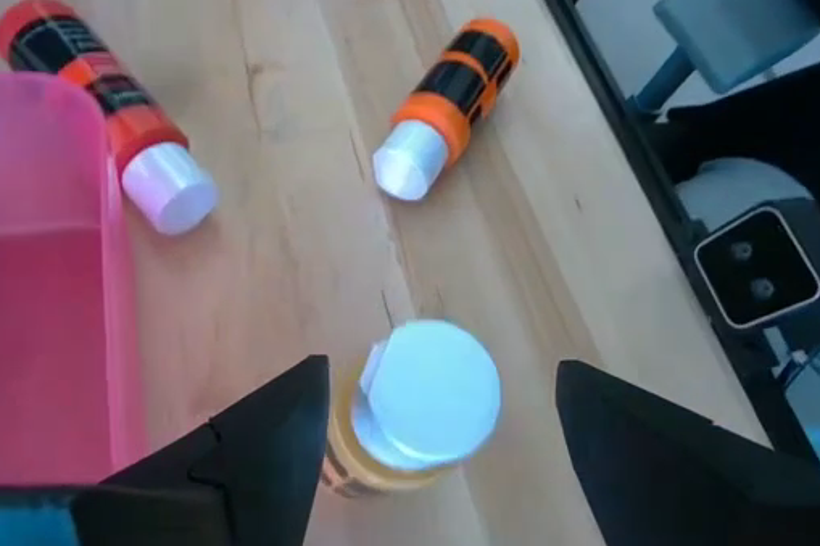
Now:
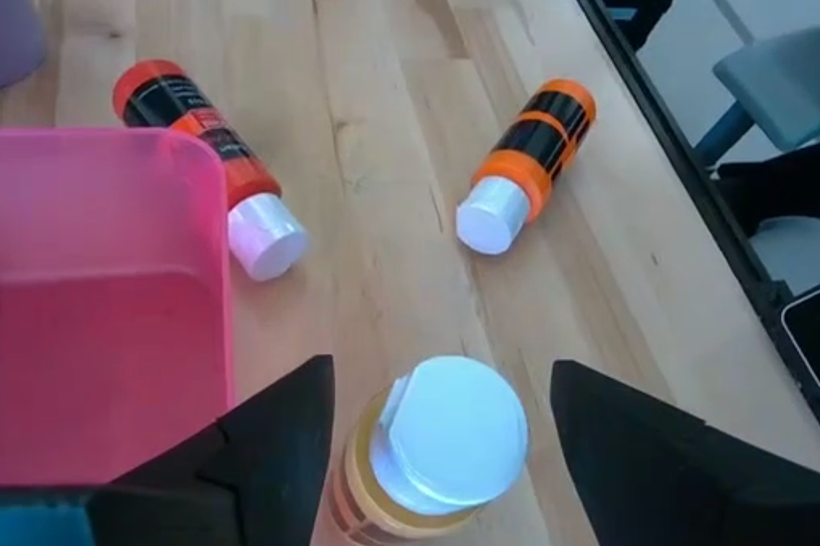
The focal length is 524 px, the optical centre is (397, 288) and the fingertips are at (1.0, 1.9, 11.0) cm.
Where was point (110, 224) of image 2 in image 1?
out of view
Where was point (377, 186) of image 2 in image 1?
[295, 133]
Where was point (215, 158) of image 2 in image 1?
[92, 106]
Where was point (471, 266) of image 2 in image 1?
[391, 213]
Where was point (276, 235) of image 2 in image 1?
[180, 187]
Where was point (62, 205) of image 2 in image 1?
out of view
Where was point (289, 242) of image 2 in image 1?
[196, 194]
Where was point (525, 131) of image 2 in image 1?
[445, 73]
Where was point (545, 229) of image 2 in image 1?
[468, 173]
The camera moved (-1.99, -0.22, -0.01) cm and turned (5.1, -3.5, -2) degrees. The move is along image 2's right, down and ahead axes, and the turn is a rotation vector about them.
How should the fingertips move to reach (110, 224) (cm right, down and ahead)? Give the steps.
In image 1: out of view, so can't triangulate
Depth by eye ≈ 18.1 cm
Right of the camera = (x - centre x) × depth / focal length = (110 - 397) × 18.1 / 524 = -9.9 cm
Down from the camera = (y - centre y) × depth / focal length = (224 - 288) × 18.1 / 524 = -2.2 cm
From the fingertips = (right, down, depth) - fingertips = (-9.9, -2.2, 18.1) - (1.0, 1.9, 11.0) = (-10.9, -4.1, 7.1) cm
Between the fingers? no
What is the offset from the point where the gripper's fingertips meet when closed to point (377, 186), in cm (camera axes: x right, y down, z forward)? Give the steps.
In image 1: (295, 133)
Lens distortion: small
With the camera's turn undone = (295, 133) rotated by (-5.1, 3.5, 2) degrees = (334, 181)
Parallax in x = 334 - 377 = -43 px
Pixels from centre = 334 - 397 = -63 px
Depth = (focal length × move right - pixels from centre × move ahead) / parallax = (524 × (-1.99) - (-63) × (-0.01)) / (-43) = (-1042.76 - 0.63) / (-43) = -1043.39 / (-43) = 24.3 cm
Right of the camera = (x - centre x) × depth / focal length = (377 - 397) × 24.3 / 524 = -0.9 cm
Down from the camera = (y - centre y) × depth / focal length = (186 - 288) × 24.3 / 524 = -4.7 cm
From the fingertips = (right, down, depth) - fingertips = (-0.9, -4.7, 24.3) - (1.0, 1.9, 11.0) = (-1.9, -6.6, 13.3) cm
Between the fingers? no
